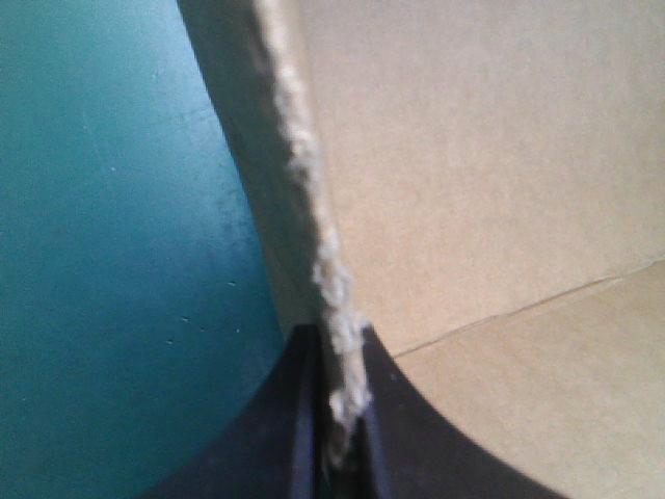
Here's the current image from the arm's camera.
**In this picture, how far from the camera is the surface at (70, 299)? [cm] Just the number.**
26.5

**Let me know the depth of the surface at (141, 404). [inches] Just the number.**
10.5

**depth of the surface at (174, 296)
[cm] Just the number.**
27.2

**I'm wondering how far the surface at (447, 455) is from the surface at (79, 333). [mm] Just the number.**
246

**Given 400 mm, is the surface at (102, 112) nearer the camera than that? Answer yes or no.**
yes

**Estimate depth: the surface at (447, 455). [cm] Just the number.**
6.6

